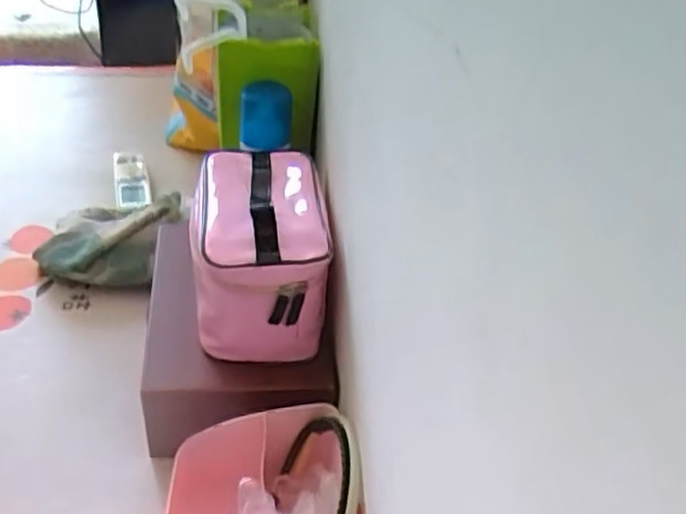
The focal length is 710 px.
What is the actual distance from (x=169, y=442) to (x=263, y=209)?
24.4 cm

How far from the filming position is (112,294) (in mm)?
846

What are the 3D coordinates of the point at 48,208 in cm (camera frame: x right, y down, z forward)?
(-44.3, -7.3, 102.1)

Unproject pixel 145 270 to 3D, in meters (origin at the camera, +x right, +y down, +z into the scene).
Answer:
(-0.246, 0.017, 0.858)

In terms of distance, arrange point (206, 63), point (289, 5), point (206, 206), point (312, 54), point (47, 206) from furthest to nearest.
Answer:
point (206, 63), point (47, 206), point (289, 5), point (312, 54), point (206, 206)

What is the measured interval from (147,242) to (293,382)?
320mm

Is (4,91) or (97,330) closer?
(97,330)

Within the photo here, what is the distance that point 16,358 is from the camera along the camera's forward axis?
0.76 m

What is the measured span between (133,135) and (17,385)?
0.50m

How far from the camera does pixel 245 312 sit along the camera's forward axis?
0.62 meters

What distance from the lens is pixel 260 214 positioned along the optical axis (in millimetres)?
605

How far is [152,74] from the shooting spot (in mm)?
1220

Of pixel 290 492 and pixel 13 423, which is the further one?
pixel 13 423

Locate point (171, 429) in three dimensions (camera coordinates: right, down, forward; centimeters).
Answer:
(-16.3, 16.3, 65.7)

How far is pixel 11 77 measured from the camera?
4.053ft

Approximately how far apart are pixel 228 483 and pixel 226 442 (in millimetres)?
53

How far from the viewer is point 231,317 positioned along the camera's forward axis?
62.5cm

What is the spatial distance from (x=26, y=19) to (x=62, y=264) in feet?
4.60

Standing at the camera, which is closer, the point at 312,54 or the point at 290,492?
the point at 290,492

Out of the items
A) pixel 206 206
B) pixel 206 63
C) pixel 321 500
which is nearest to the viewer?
pixel 321 500

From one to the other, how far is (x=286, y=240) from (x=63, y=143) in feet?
2.19

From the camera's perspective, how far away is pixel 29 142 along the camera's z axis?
1.12 metres

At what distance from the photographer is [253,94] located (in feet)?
2.57
